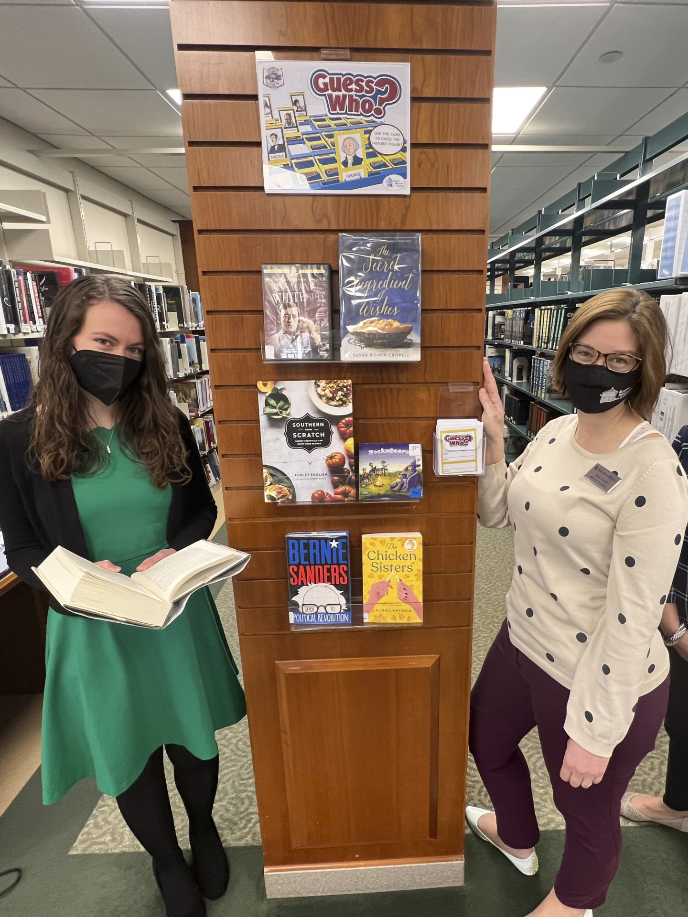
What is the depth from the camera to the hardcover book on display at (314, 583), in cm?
121.7
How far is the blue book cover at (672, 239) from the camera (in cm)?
235.2
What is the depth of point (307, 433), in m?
1.128
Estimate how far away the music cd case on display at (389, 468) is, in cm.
116.2
